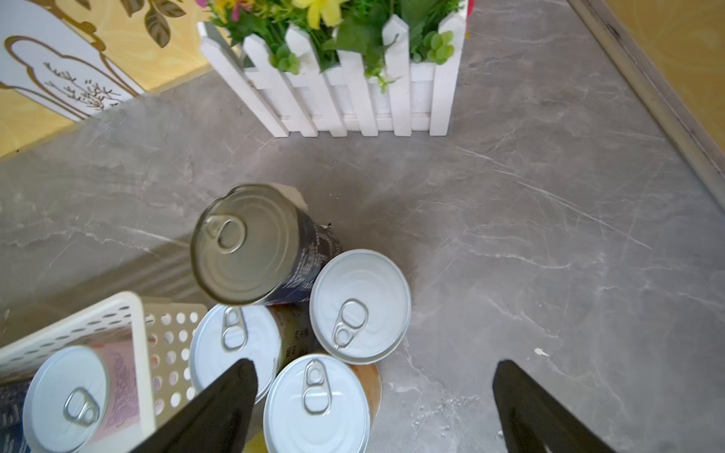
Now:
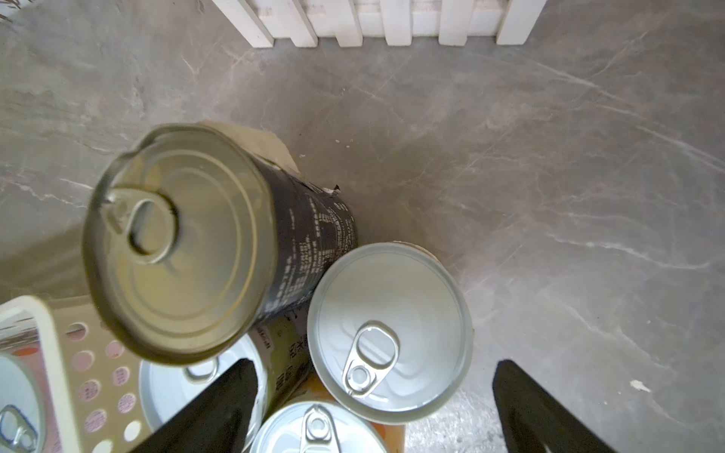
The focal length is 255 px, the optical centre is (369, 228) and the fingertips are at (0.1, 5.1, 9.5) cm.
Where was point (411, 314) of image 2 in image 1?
[375, 293]
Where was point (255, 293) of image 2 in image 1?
[285, 268]
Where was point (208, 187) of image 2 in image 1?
[264, 213]
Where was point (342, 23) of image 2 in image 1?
[334, 124]
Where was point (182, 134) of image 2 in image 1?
[251, 187]
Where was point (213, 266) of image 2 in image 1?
[263, 254]
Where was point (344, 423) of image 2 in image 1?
[332, 369]
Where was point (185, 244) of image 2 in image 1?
[248, 243]
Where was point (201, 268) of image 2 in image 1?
[256, 255]
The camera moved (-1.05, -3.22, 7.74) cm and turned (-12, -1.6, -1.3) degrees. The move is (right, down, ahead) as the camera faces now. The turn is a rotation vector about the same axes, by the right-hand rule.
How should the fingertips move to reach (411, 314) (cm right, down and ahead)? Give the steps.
Match in image 1: (375, 293)
Lens distortion: small
With the camera's turn undone = (375, 293) rotated by (12, 1.6, 1.3) degrees = (381, 238)
Disparity in y = 238 - 314 = -76 px
Pixels from centre = 238 - 228 = 10 px
Depth = (focal length × move down - pixels from centre × move ahead) / disparity = (255 × (-3.22) - 10 × 7.74) / (-76) = (-821.1 - 77.4) / (-76) = -898.5 / (-76) = 11.8 cm
Right of the camera ≈ 1.9 cm
Down from the camera ≈ 3.7 cm
From the fingertips = (right, down, depth) - fingertips = (1.9, 3.7, 11.8) - (0.1, 5.1, 9.5) = (1.8, -1.4, 2.3) cm
Would the fingertips close on that exact spot? no
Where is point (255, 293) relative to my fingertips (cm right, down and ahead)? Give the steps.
Match in image 1: (285, 268)
Lens distortion: small
With the camera's turn undone = (285, 268) rotated by (12, 1.6, 1.3) degrees = (293, 212)
Disparity in y = 212 - 293 = -81 px
Pixels from centre = 212 - 228 = -16 px
Depth = (focal length × move down - pixels from centre × move ahead) / disparity = (255 × (-3.22) - (-16) × 7.74) / (-81) = (-821.1 - (-123.84)) / (-81) = -697.26 / (-81) = 8.6 cm
Right of the camera ≈ -3.9 cm
Down from the camera ≈ 2.0 cm
From the fingertips = (right, down, depth) - fingertips = (-3.9, 2.0, 8.6) - (0.1, 5.1, 9.5) = (-4.0, -3.1, -0.9) cm
Would the fingertips close on that exact spot? no
